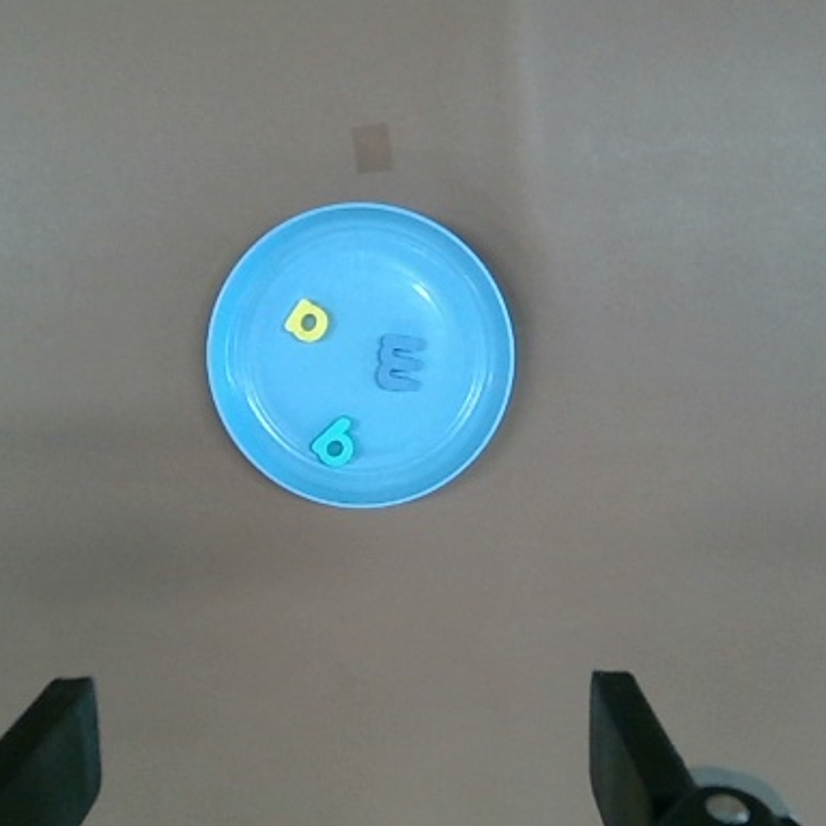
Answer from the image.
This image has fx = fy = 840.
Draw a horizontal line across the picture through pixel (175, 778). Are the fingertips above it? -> Yes.
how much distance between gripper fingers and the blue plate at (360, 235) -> Around 0.408 meters.
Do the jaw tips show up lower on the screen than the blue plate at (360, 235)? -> Yes.
